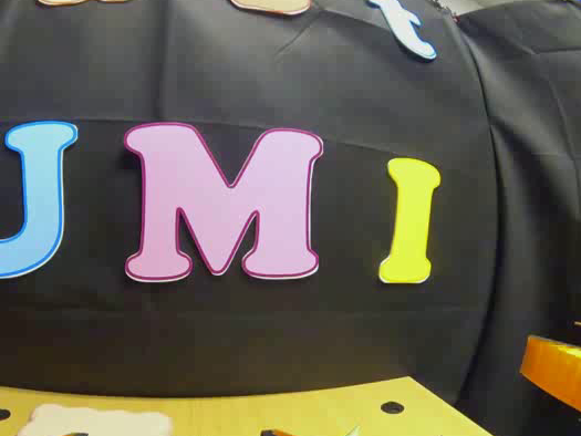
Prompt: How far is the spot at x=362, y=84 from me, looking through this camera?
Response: Looking through the camera, the spot at x=362, y=84 is about 28.4 in away.

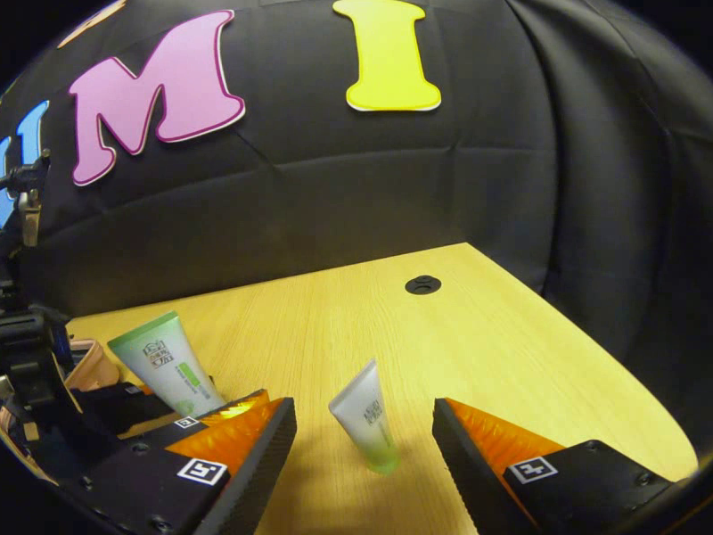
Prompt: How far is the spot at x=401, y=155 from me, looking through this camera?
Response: Looking through the camera, the spot at x=401, y=155 is about 17.5 in away.

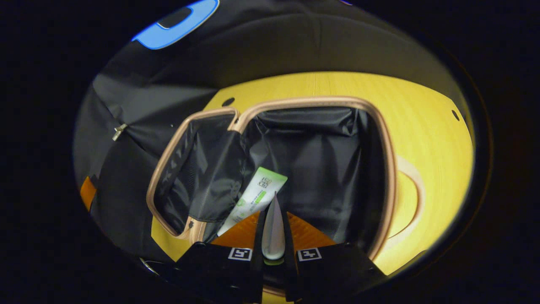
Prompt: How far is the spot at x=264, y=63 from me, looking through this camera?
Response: Looking through the camera, the spot at x=264, y=63 is about 12.4 in away.

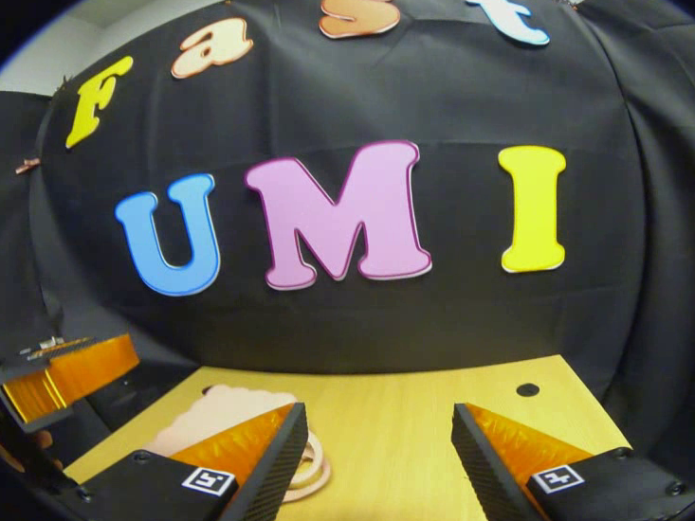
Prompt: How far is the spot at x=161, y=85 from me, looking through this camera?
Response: Looking through the camera, the spot at x=161, y=85 is about 21.7 in away.

